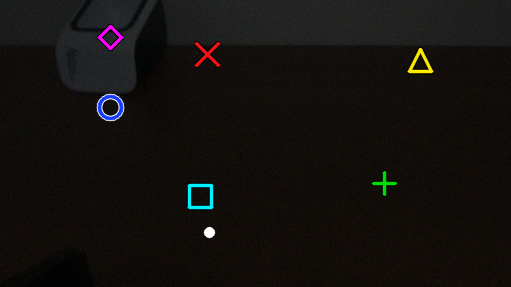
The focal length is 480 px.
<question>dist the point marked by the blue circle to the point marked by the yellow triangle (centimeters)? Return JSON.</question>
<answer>{"answer_cm": 36.0}</answer>
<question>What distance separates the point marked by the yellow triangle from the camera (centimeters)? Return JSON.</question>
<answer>{"answer_cm": 55.8}</answer>
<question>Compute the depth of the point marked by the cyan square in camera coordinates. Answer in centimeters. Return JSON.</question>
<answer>{"answer_cm": 38.6}</answer>
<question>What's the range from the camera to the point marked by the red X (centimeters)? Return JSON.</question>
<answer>{"answer_cm": 61.4}</answer>
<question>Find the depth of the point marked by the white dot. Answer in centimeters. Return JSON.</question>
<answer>{"answer_cm": 35.3}</answer>
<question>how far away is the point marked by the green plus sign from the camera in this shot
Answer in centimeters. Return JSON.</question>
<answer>{"answer_cm": 37.7}</answer>
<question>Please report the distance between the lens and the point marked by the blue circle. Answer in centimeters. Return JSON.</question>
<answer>{"answer_cm": 51.7}</answer>
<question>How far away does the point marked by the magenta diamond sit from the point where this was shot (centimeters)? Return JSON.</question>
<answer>{"answer_cm": 51.6}</answer>
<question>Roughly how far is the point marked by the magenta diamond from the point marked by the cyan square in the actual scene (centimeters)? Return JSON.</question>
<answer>{"answer_cm": 22.9}</answer>
